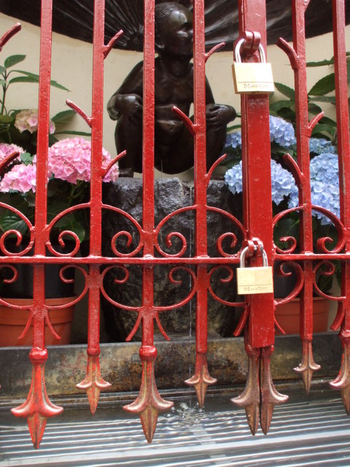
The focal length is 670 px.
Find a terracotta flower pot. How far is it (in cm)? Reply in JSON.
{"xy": [293, 316], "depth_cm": 169.2}
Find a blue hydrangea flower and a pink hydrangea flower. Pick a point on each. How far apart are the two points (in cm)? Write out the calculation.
Blue hydrangea flower: at (323, 185), depth ≈ 165.1 cm
Pink hydrangea flower: at (76, 160), depth ≈ 160.0 cm
Gap across the image ≈ 60.2 cm
Depth gap = 165.1 - 160.0 = 5.1 cm
Total distance = √(gap across the image² + depth gap²) = √(60.2² + 5.1²) = 60.4 cm
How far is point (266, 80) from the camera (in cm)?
124.3
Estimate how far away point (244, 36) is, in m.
1.26
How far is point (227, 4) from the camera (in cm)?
192.5
